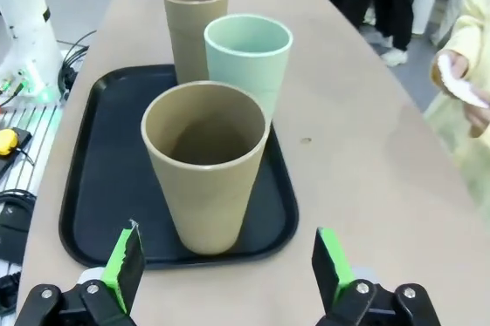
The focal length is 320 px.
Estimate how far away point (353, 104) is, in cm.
47.0
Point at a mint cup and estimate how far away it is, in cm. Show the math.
Position in the image: (245, 70)
Opposite edges: (206, 53), (284, 74)
Apparent size = √((284 − 206)² + (74 − 53)²) = 81 px
True size ≈ 7.6 cm
Distance = focal length × true size ÷ apparent size = 320 × 7.6 ÷ 81 = 30.0 cm
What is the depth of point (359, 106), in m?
0.47
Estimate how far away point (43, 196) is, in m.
0.35
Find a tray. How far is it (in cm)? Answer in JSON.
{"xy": [113, 187], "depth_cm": 35.6}
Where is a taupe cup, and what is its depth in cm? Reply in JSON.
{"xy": [204, 131], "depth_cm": 27.3}
